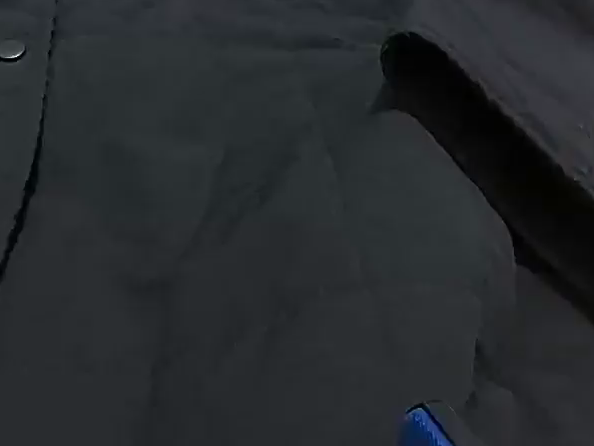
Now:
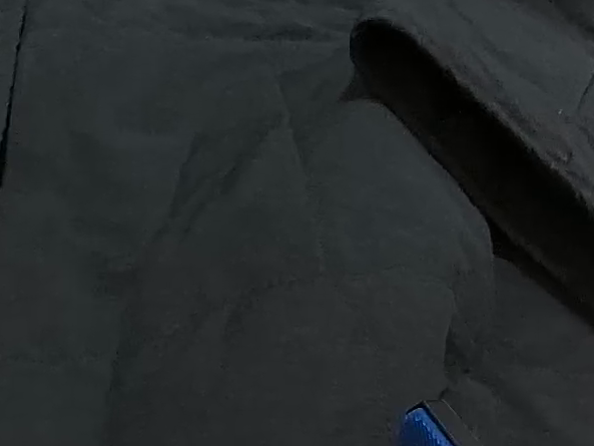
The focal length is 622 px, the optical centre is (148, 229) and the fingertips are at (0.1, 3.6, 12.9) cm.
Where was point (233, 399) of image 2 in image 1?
[268, 408]
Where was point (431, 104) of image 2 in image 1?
[458, 117]
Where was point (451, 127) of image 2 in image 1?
[478, 140]
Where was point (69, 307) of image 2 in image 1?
[101, 317]
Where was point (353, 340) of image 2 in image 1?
[382, 349]
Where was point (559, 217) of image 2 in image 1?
[578, 229]
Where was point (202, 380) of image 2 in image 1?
[237, 389]
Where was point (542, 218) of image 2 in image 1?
[562, 229]
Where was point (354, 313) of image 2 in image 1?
[383, 322]
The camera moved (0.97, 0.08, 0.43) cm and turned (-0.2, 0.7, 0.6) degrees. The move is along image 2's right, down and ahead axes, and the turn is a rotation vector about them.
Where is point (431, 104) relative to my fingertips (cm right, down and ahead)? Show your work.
Match in image 1: (458, 117)
Lens distortion: too large to triangulate
Estimated depth ~ 21.7 cm
Right of the camera ~ 10.8 cm
Down from the camera ~ -4.8 cm
Offset = (right, down, depth) - fingertips = (10.8, -4.8, 21.7) - (0.1, 3.6, 12.9) = (10.7, -8.4, 8.8) cm
Would closing now pinch that exact spot? no
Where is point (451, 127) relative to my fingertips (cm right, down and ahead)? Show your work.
Match in image 1: (478, 140)
Lens distortion: too large to triangulate
Estimated depth ~ 21.4 cm
Right of the camera ~ 11.5 cm
Down from the camera ~ -3.9 cm
Offset = (right, down, depth) - fingertips = (11.5, -3.9, 21.4) - (0.1, 3.6, 12.9) = (11.4, -7.5, 8.5) cm
Would closing now pinch that exact spot? no
